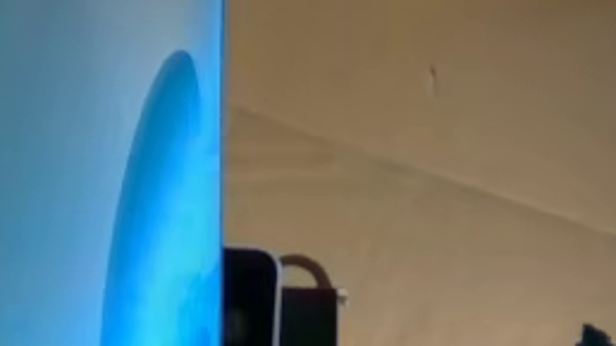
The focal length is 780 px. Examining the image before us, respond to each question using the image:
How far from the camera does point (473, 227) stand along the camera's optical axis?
94.4cm

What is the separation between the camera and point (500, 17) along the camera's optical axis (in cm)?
91.7

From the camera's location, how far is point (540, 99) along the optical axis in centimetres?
92.9

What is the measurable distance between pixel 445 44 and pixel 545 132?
0.163 meters

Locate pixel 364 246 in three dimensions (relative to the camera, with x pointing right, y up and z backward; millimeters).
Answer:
(69, -87, -943)

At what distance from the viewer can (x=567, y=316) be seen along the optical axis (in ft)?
3.140

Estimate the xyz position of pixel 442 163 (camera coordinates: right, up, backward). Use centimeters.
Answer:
(16.4, 1.3, -93.5)

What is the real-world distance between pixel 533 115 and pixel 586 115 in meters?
0.065

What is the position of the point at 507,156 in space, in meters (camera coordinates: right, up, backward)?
(0.243, 0.021, -0.936)

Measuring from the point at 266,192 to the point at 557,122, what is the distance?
1.190ft

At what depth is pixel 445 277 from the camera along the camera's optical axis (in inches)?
37.36

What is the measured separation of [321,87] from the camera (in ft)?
3.029

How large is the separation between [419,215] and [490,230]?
0.090 metres

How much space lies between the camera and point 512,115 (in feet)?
3.052

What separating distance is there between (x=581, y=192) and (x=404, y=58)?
10.72 inches

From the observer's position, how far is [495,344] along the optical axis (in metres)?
0.959

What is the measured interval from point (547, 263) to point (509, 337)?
0.334 feet

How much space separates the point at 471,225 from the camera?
0.944 m
